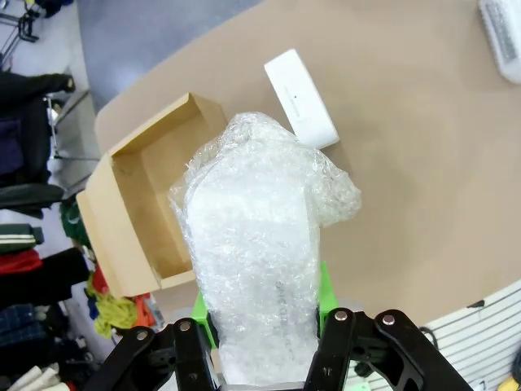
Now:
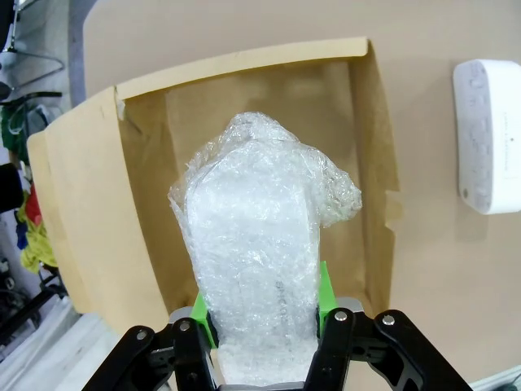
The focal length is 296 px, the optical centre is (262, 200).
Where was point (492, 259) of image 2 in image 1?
[371, 189]
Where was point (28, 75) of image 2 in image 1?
[75, 176]
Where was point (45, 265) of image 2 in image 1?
[117, 330]
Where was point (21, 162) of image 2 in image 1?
[84, 247]
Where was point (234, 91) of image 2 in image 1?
[169, 142]
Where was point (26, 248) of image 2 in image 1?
[98, 317]
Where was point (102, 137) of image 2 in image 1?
[107, 177]
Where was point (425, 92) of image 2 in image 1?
[263, 100]
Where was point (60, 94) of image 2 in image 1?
hidden
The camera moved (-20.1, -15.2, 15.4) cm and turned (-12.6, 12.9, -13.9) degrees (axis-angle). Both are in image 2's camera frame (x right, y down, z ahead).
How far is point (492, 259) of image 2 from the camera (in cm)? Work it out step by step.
Match in image 1: (371, 189)
Lens distortion: too large to triangulate
Depth by eye ~ 27.6 cm
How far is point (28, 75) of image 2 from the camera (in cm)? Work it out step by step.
Match in image 1: (75, 176)
Lens distortion: too large to triangulate
Depth by eye ~ 118.7 cm
